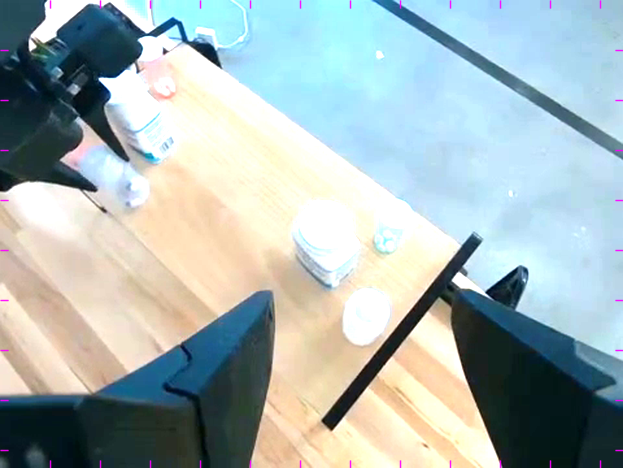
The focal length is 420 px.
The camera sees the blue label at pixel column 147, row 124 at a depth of 38.8 cm.
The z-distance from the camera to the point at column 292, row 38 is 192.0 cm.
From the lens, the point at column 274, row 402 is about 47.9 cm away.
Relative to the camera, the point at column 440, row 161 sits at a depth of 162.4 cm.
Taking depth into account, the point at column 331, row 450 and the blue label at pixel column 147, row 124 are 38.4 cm apart.
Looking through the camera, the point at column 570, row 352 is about 6.8 cm away.
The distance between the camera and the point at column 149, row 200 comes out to 41.9 cm.
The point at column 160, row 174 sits 43.2 cm from the camera.
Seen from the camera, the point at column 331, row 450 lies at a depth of 45.8 cm.
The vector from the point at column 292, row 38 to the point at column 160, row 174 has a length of 170.6 cm.
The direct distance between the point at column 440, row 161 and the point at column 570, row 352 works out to 165.1 cm.
